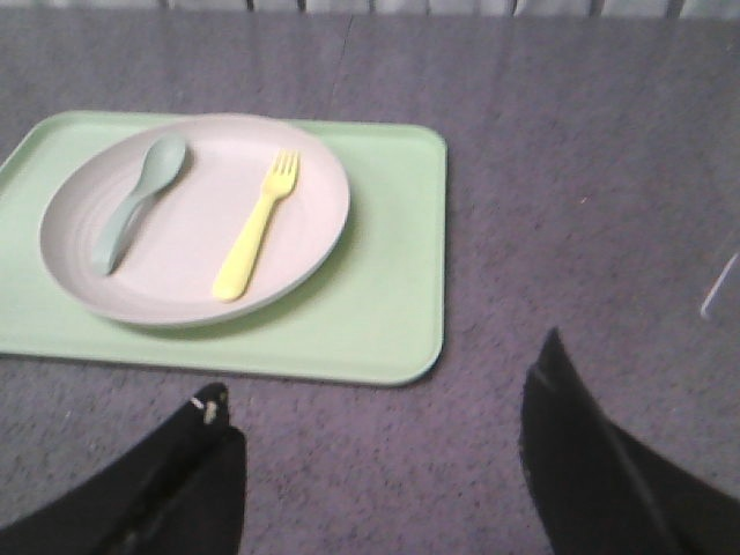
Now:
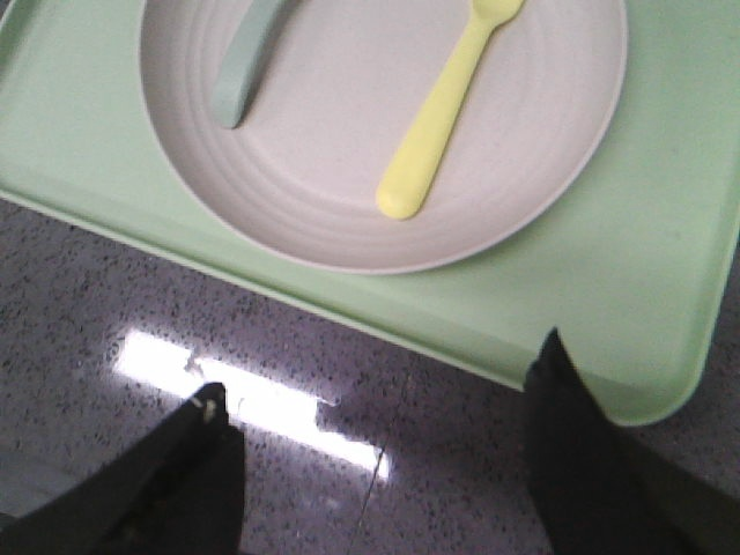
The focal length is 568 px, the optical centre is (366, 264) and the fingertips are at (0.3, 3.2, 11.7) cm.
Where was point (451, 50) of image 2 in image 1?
[253, 213]
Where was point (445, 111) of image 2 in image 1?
[251, 242]
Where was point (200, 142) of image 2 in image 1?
[85, 288]
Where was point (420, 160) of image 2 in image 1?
[239, 265]
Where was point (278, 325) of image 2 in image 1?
[145, 389]
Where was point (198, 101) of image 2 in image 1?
[82, 265]
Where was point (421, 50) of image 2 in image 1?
[234, 216]
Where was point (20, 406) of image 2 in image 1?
out of view
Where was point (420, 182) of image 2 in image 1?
[240, 278]
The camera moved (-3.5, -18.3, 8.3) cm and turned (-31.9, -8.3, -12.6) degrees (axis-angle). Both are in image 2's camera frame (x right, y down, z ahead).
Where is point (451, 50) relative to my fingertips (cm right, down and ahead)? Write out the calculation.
Match in image 1: (253, 213)
Lens distortion: small
With the camera's turn undone = (253, 213) rotated by (31.9, 8.3, 12.6) degrees = (379, -179)
Shift in y = -179 − 50 = -229 px
Pixels from centre = -179 − 264 = -443 px
Depth = (focal length × move down − pixels from centre × move ahead) / shift = (568 × (-18.3) − (-443) × 8.3) / (-229) = (-10394.4 − (-3676.9)) / (-229) = -6717.5 / (-229) = 29.3 cm
Right of the camera = (x − centre x) × depth / focal length = (451 − 366) × 29.3 / 568 = 4.4 cm
Down from the camera = (y − centre y) × depth / focal length = (50 − 264) × 29.3 / 568 = -11.0 cm
Offset = (right, down, depth) − fingertips = (4.4, -11.0, 29.3) − (0.3, 3.2, 11.7) = (4.1, -14.2, 17.6) cm
Between the fingers? no
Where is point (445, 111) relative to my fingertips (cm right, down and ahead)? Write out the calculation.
Match in image 1: (251, 242)
Lens distortion: small
With the camera's turn undone = (251, 242) rotated by (31.9, 8.3, 12.6) degrees = (370, -137)
Shift in y = -137 − 111 = -248 px
Pixels from centre = -137 − 264 = -401 px
Depth = (focal length × move down − pixels from centre × move ahead) / shift = (568 × (-18.3) − (-401) × 8.3) / (-248) = (-10394.4 − (-3328.3)) / (-248) = -7066.1 / (-248) = 28.5 cm
Right of the camera = (x − centre x) × depth / focal length = (445 − 366) × 28.5 / 568 = 4.0 cm
Down from the camera = (y − centre y) × depth / focal length = (111 − 264) × 28.5 / 568 = -7.7 cm
Offset = (right, down, depth) − fingertips = (4.0, -7.7, 28.5) − (0.3, 3.2, 11.7) = (3.7, -10.9, 16.8) cm
Between the fingers? no
